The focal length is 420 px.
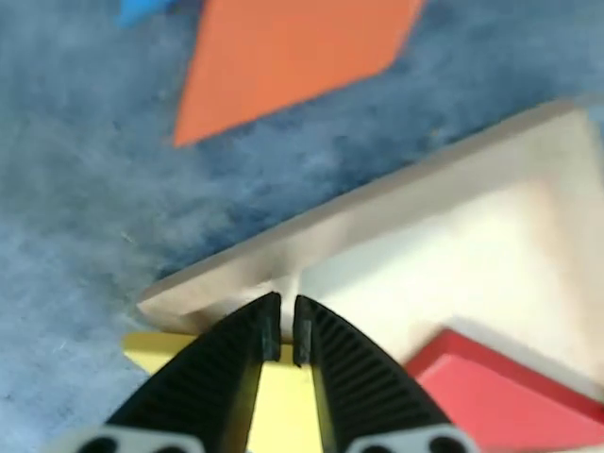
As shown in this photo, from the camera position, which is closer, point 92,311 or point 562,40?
point 562,40

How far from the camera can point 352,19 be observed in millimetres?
73

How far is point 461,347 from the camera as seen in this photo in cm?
11.9

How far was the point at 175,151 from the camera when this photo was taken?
10.2 centimetres

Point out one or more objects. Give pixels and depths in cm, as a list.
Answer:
- square wooden tray (378, 203): 9.3 cm

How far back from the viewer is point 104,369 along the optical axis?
0.519ft

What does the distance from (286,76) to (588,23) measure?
55 millimetres

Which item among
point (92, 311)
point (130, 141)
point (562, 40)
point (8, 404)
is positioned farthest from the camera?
point (8, 404)

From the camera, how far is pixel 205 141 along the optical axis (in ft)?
0.326

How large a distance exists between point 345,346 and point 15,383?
5.99 inches

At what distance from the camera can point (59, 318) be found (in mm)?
145

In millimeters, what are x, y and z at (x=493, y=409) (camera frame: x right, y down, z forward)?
(54, 55, 128)

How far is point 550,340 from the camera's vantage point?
0.117m

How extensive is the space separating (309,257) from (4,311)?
11.6 cm

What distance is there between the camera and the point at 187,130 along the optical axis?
8.9 centimetres

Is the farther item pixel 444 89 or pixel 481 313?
pixel 481 313

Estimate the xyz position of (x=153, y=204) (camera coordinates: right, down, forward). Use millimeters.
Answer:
(-42, -6, 112)
